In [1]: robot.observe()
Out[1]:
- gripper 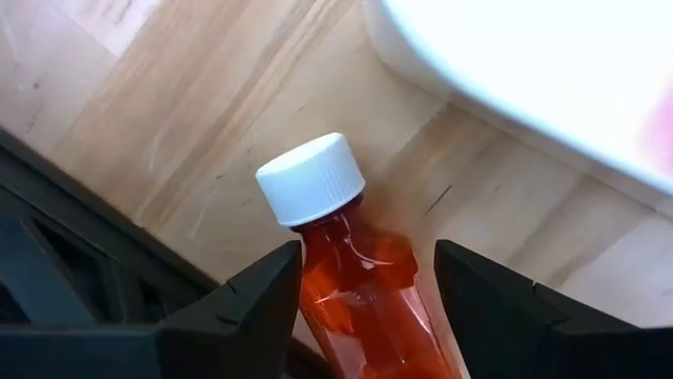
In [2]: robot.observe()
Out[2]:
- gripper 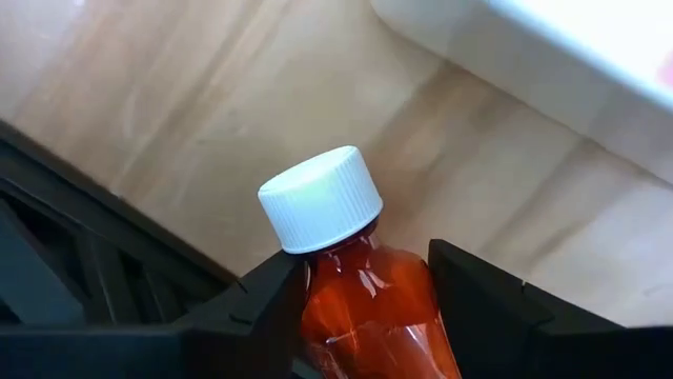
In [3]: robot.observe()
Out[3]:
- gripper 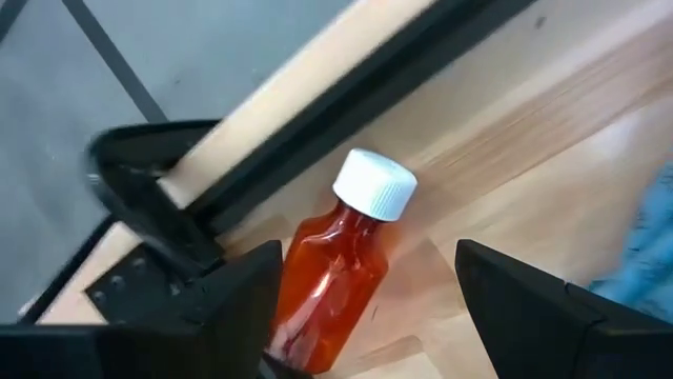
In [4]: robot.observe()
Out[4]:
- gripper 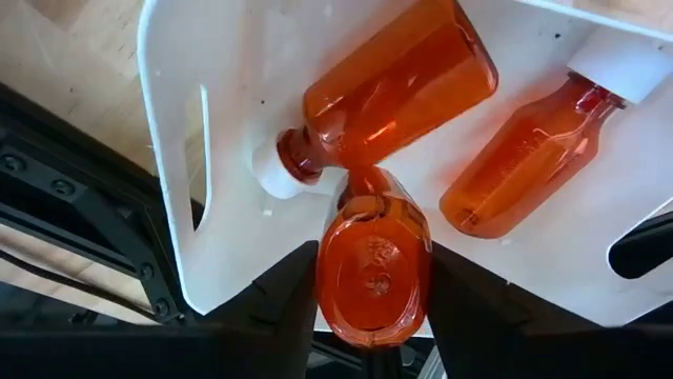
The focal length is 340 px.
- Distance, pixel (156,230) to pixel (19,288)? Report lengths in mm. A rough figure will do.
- About 212 millimeters
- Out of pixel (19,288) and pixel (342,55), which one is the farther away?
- Pixel (19,288)
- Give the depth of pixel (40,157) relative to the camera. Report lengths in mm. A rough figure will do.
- About 156 millimeters
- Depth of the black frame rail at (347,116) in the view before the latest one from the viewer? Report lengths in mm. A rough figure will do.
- About 133 millimeters
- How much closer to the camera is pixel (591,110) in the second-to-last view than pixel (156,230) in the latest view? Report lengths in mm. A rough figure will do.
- 56 millimeters
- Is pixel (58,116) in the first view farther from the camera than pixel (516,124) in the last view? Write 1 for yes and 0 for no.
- 0
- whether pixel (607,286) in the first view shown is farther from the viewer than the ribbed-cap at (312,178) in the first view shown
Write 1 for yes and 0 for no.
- 1
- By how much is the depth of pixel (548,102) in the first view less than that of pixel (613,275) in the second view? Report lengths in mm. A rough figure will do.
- 29 millimeters
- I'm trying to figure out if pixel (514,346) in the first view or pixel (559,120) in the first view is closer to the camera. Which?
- Pixel (514,346) in the first view
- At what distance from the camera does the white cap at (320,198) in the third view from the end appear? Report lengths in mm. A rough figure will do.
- About 85 millimeters
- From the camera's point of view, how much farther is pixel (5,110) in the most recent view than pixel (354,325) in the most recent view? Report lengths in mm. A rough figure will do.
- About 65 millimeters
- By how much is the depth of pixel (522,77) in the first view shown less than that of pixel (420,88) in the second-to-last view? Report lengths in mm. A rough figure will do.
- 31 millimeters
